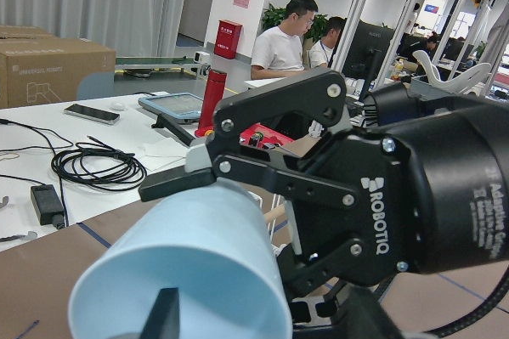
Measured from the fingertips in the gripper frame, the white cup lies 24mm left, 36mm up and 32mm back.
